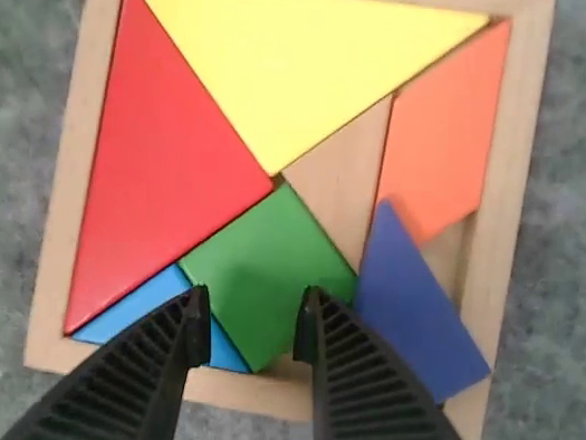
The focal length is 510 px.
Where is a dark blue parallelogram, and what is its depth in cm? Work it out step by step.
Location: (416, 313)
Endpoints: (367, 246), (458, 393)
Size in pixels = sqrt((458 - 367)**2 + (393 - 246)**2) = 173 px
Physical size ~ 4.2 cm
Depth = focal length * physical size / size in pixels = 510 * 4.2 / 173 = 12.4 cm
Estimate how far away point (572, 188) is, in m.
0.135
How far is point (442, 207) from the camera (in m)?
0.130
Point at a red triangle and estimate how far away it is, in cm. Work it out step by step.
Location: (165, 168)
Endpoints: (94, 157), (270, 189)
Size in pixels = sqrt((270 - 94)**2 + (189 - 157)**2) = 179 px
Physical size ~ 4.9 cm
Depth = focal length * physical size / size in pixels = 510 * 4.9 / 179 = 14.0 cm
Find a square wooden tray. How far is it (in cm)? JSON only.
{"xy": [522, 123], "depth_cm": 12.9}
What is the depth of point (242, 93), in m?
0.135
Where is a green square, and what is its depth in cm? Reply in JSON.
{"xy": [266, 262], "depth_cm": 13.3}
